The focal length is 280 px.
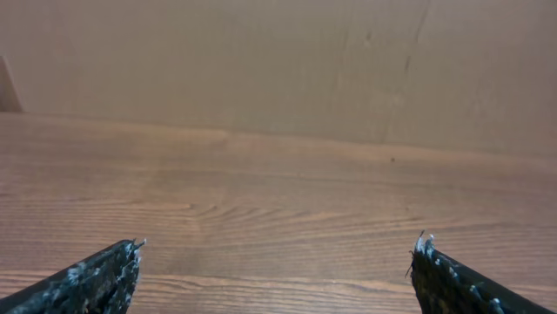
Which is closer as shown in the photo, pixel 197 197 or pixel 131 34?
pixel 197 197

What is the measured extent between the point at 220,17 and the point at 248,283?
46.3cm

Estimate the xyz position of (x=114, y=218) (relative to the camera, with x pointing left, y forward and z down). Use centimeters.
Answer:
(23.0, 39.1, 8.5)

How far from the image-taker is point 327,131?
26.03 inches

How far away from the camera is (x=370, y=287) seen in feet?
1.129

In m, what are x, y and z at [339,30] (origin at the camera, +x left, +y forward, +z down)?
(-0.118, 0.550, -0.249)

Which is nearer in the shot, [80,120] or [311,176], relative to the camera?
[311,176]

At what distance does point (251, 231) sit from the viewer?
0.399 m

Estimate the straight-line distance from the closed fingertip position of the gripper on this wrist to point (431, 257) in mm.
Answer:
48

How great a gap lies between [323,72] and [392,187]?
27.0cm

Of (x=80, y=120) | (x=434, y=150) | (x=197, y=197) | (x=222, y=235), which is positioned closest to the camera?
(x=222, y=235)

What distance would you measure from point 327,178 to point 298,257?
0.195 m

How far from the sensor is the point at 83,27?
530 mm

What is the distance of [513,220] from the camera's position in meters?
0.485

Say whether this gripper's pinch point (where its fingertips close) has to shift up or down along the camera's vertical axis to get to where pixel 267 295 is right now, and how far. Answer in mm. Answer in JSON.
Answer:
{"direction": "down", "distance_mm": 123}

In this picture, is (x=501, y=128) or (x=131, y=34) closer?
(x=131, y=34)

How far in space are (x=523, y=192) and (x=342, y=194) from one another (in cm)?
38.7

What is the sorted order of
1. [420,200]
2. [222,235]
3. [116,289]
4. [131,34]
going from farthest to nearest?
[131,34] > [420,200] > [222,235] > [116,289]

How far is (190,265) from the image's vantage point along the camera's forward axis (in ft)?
1.123

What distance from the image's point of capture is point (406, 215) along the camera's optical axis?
464 millimetres

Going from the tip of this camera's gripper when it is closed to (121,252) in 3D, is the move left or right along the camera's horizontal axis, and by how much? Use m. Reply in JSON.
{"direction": "left", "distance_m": 0.047}

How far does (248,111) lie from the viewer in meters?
0.629

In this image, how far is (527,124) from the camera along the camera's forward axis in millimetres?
673

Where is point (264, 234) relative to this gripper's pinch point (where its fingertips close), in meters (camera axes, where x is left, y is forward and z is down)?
(0.020, 0.303, 0.074)

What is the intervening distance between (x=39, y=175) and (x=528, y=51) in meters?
0.947

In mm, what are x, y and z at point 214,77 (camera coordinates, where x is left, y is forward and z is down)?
(135, 588, -167)

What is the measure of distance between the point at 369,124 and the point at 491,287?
623mm
